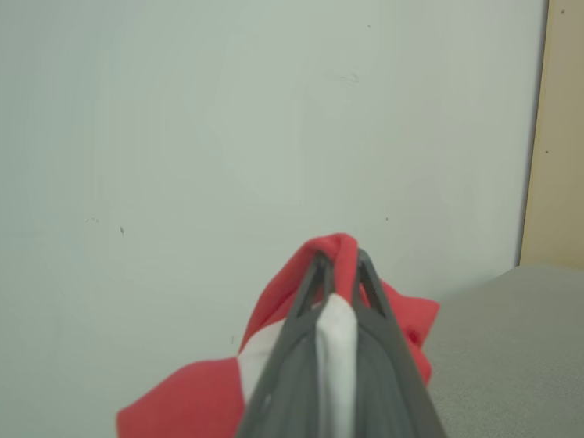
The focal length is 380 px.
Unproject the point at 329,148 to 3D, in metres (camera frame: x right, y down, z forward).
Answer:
(0.073, -0.133, 0.722)

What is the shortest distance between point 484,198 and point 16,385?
1.216 metres

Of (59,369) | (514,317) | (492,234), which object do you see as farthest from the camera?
(492,234)

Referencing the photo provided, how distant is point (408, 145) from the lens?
87.3 cm

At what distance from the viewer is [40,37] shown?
43.5 cm

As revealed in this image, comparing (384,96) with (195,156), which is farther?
(384,96)

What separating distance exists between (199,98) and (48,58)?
17.7 cm

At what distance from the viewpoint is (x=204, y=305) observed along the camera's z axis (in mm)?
598

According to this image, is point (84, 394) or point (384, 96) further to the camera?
point (384, 96)

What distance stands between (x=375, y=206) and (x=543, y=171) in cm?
82.2

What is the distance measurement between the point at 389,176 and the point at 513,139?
0.701 m

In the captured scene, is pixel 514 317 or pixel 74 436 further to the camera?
pixel 514 317

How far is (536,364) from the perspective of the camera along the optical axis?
0.588 metres

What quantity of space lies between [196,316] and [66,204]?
0.777 feet

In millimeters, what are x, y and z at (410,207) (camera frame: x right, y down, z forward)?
(292, -28, 908)

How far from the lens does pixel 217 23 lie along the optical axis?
55.5cm

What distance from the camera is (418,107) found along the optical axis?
87.8 centimetres

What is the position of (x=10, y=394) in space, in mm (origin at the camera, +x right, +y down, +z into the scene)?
(-329, 206, 449)

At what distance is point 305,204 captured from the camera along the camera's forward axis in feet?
2.309

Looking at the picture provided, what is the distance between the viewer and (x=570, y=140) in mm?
1148

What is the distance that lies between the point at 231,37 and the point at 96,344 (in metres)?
0.462

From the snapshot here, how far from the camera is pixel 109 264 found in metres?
0.506

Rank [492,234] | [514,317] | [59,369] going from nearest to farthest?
1. [59,369]
2. [514,317]
3. [492,234]
